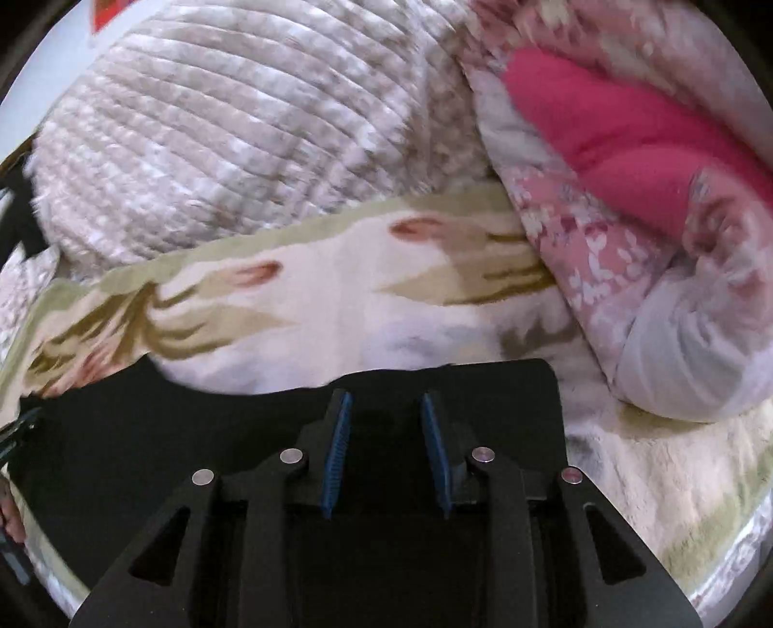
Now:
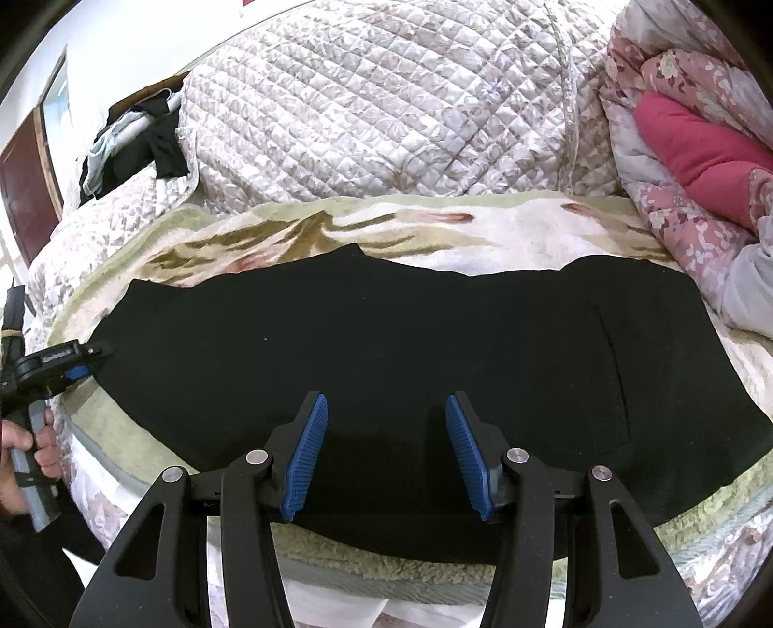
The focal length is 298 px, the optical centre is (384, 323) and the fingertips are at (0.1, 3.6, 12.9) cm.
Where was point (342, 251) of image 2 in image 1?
[138, 366]
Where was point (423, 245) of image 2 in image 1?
[210, 338]
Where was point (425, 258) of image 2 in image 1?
[207, 359]
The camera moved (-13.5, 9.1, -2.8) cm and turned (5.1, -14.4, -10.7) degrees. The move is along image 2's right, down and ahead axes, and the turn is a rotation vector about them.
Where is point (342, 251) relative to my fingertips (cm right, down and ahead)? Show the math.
Match in image 1: (138, 366)
Lens distortion: too large to triangulate
Depth ≈ 27.9 cm
Right of the camera ≈ -4.0 cm
Down from the camera ≈ -6.9 cm
Offset = (right, down, depth) - fingertips = (-4.0, -6.9, 27.9) - (0.1, 3.6, 12.9) = (-4.1, -10.5, 15.0) cm
Would closing now pinch that exact spot? no
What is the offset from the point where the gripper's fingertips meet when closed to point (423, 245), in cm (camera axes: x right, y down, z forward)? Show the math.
Match in image 1: (210, 338)
Lens distortion: too large to triangulate
Depth ≈ 29.1 cm
Right of the camera ≈ 4.0 cm
Down from the camera ≈ -7.9 cm
Offset = (right, down, depth) - fingertips = (4.0, -7.9, 29.1) - (0.1, 3.6, 12.9) = (3.9, -11.5, 16.2) cm
Would closing now pinch that exact spot? no
